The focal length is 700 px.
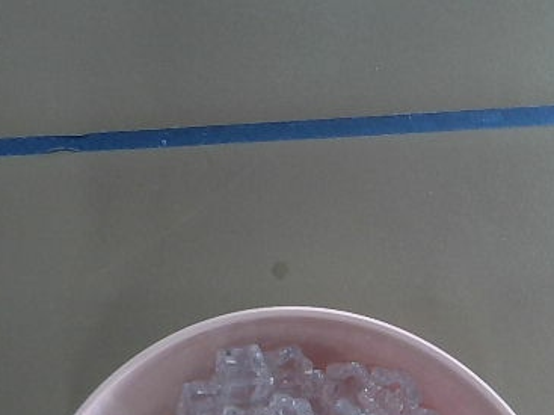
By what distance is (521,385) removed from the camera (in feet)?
1.13

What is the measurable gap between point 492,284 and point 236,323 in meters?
0.15

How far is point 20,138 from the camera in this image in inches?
14.75

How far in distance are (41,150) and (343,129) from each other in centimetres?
16.2

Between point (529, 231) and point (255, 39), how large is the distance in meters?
0.17

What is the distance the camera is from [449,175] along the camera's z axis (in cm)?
35.9

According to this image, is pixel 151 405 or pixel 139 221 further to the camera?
pixel 139 221

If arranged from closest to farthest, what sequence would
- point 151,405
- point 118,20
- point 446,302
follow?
point 151,405
point 446,302
point 118,20

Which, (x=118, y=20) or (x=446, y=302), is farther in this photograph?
(x=118, y=20)

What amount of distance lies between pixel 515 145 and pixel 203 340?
0.19 meters

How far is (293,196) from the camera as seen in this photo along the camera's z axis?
0.36 metres

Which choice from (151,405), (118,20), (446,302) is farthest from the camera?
(118,20)

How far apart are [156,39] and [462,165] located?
17.5 cm

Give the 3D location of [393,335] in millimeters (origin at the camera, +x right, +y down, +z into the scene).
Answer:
(42, 47, 256)

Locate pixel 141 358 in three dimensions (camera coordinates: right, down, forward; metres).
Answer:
(-0.051, 0.056, 0.259)

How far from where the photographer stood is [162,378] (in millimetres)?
288

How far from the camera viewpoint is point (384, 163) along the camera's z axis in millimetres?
361

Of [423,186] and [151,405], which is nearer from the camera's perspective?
[151,405]

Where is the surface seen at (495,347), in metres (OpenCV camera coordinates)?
(0.108, 0.069, 0.347)

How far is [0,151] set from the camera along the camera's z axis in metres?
0.37

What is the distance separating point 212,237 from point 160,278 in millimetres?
34

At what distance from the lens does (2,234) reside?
0.37 metres

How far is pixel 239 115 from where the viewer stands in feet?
1.21
